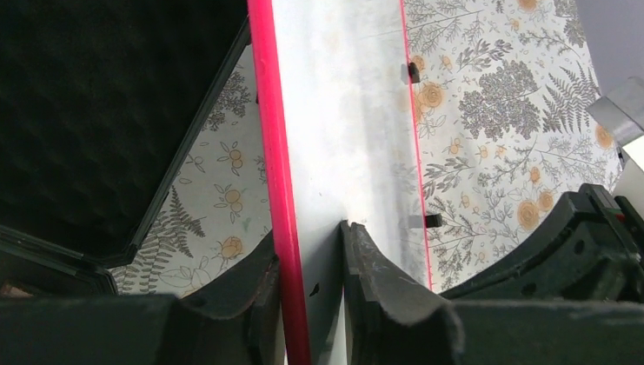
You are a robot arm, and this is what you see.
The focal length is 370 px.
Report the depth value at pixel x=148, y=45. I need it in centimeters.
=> 19.2
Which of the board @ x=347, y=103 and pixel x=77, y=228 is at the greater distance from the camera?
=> pixel x=77, y=228
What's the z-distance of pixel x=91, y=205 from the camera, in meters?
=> 0.231
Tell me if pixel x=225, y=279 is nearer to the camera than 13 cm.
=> yep
